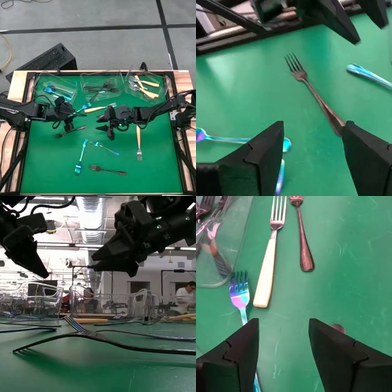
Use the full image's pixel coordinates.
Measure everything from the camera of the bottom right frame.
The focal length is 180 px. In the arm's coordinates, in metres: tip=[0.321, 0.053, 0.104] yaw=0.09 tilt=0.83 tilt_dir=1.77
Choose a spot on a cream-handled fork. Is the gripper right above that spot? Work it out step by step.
Cream-handled fork: pixel (269, 256)
Going straight down, the gripper lands at: (287, 353)
Error right in the picture ≈ -0.019 m
Error up in the picture ≈ 0.131 m
Picture right, in the arm's axes = (cos(yaw), sin(yaw)) = (cos(0.09), sin(0.09)) = (0.996, 0.090)
Picture up, in the arm's axes = (-sin(yaw), cos(yaw)) = (-0.090, 0.996)
Move = error right · picture right + error up · picture up = -0.019 · (0.996, 0.090) + 0.131 · (-0.090, 0.996) = (-0.031, 0.129) m
Goal = tip + move = (0.321, 0.053) + (-0.031, 0.129) = (0.290, 0.182) m
Length of the move = √((-0.031)² + 0.129²) = 0.133 m
Lined up (within 0.02 m)? 0.133 ≥ 0.02, so no
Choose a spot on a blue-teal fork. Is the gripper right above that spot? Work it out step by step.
Blue-teal fork: pixel (239, 296)
Going straight down, the gripper lands at: (287, 353)
Error right in the picture ≈ -0.057 m
Error up in the picture ≈ 0.066 m
Picture right, in the arm's axes = (cos(yaw), sin(yaw)) = (cos(0.09), sin(0.09)) = (0.996, 0.090)
Picture up, in the arm's axes = (-sin(yaw), cos(yaw)) = (-0.090, 0.996)
Move = error right · picture right + error up · picture up = -0.057 · (0.996, 0.090) + 0.066 · (-0.090, 0.996) = (-0.063, 0.061) m
Goal = tip + move = (0.321, 0.053) + (-0.063, 0.061) = (0.258, 0.114) m
Length of the move = √((-0.063)² + 0.061²) = 0.088 m
Lined up (within 0.02 m)? 0.088 ≥ 0.02, so no
